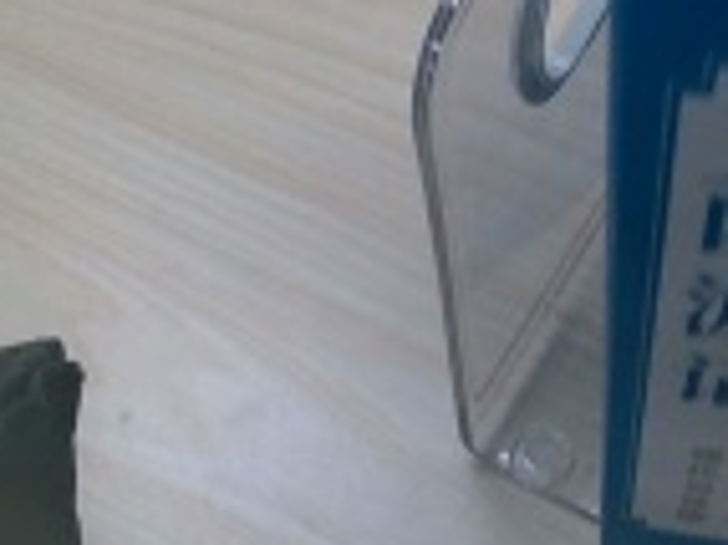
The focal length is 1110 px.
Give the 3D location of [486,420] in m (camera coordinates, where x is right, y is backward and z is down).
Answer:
(0.032, -0.284, 0.038)

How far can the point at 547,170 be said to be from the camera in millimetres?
244

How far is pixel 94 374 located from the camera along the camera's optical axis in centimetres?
31.6

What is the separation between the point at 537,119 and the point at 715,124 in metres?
0.14

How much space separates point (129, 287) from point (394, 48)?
0.381ft

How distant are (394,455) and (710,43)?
0.22 meters

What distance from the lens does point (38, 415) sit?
0.286 ft

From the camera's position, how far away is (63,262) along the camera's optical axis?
0.34 m

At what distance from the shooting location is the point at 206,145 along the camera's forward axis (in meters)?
0.36

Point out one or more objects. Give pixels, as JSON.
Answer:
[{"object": "clear holder", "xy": [511, 206]}]

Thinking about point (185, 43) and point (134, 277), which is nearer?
point (134, 277)

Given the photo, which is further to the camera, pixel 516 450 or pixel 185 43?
pixel 185 43

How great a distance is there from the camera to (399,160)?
0.34m

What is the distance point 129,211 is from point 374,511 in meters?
0.13

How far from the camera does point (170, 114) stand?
36.6 cm

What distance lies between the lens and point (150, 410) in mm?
306

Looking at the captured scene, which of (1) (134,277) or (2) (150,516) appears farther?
(1) (134,277)

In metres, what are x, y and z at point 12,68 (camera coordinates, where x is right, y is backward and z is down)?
(-0.121, -0.391, -0.070)
